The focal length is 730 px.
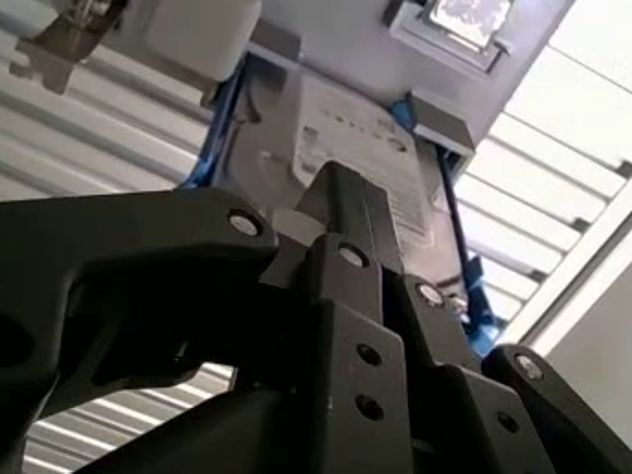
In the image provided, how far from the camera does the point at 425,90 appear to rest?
35.9 centimetres

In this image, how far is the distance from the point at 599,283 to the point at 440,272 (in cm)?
20.9

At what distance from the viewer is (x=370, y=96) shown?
0.36 metres

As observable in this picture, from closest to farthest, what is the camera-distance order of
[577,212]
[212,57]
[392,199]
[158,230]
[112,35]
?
[158,230]
[212,57]
[392,199]
[112,35]
[577,212]

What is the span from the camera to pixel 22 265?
80mm

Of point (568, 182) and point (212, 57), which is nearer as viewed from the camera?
point (212, 57)

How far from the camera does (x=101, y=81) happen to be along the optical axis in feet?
1.21

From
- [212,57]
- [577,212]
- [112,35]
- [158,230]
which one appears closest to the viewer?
[158,230]

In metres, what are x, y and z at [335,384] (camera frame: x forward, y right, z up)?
(0.082, 0.002, -0.017)

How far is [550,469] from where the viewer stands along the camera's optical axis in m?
0.09

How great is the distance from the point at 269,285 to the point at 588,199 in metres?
0.33

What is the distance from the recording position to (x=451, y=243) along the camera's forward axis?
280 mm

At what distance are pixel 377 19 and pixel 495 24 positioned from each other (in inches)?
2.14

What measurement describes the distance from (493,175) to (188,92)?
167 millimetres

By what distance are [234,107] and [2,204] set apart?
204 mm

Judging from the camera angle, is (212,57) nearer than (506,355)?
No

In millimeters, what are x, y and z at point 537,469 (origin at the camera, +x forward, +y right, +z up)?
(85, 26, -27)

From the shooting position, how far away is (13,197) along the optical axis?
40.4 centimetres

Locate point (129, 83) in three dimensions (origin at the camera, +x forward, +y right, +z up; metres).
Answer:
(0.368, -0.095, 0.078)

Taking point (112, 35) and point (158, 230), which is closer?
point (158, 230)

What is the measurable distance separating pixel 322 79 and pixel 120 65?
10.3cm

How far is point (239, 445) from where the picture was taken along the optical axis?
0.258 feet

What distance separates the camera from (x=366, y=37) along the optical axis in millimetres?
345
